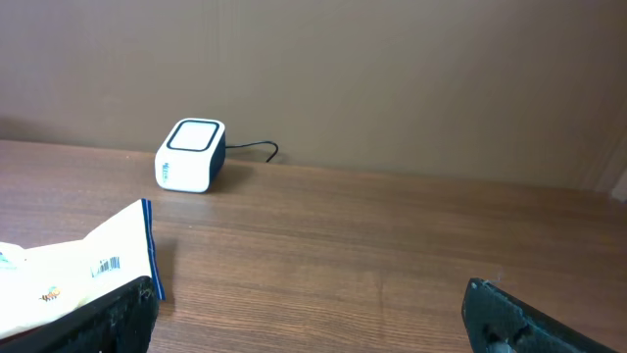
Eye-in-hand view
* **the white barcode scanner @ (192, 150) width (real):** 10.7 centimetres
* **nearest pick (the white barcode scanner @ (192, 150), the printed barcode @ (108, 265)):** the printed barcode
